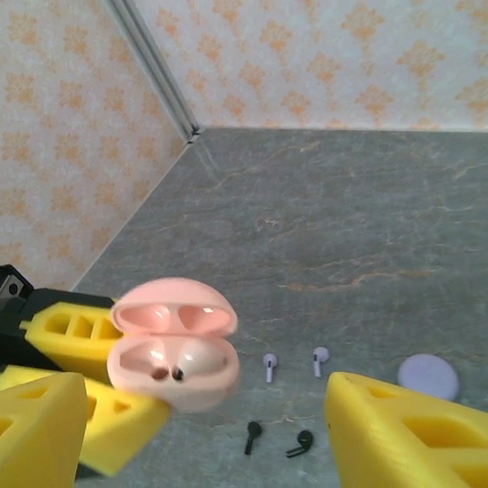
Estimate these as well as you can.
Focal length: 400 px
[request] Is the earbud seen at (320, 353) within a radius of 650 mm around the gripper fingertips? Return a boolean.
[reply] true
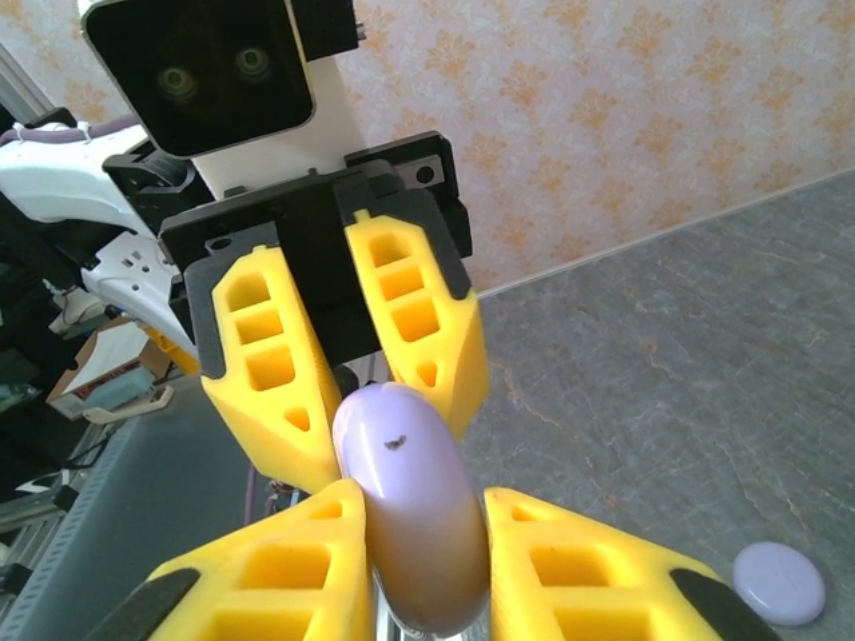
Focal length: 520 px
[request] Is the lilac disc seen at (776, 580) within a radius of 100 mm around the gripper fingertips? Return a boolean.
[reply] false
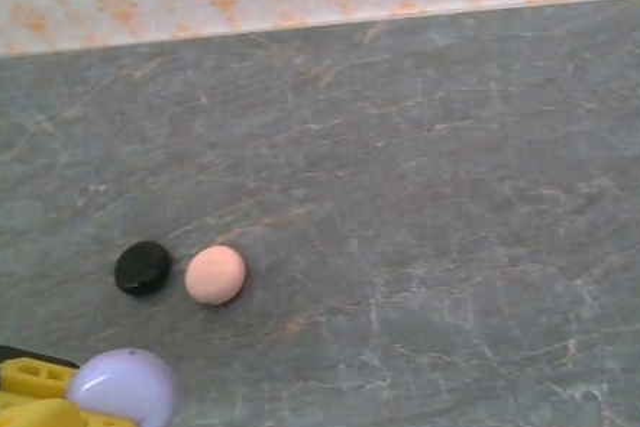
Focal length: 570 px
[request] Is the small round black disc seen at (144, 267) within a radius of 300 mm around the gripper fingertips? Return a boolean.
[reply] false
